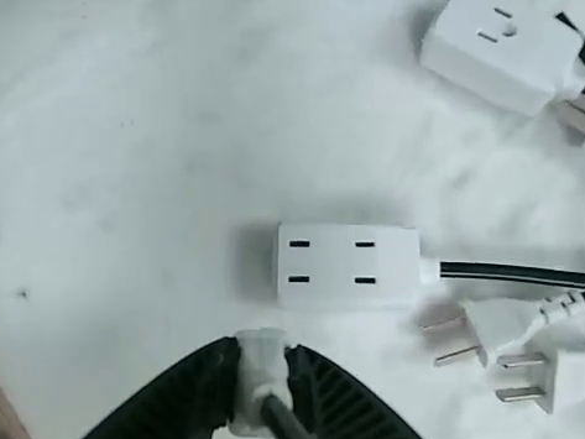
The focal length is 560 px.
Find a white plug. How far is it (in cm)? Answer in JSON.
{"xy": [564, 379], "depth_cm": 18.2}
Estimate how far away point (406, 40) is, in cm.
22.3
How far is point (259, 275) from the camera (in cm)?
20.8
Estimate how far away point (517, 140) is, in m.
0.210
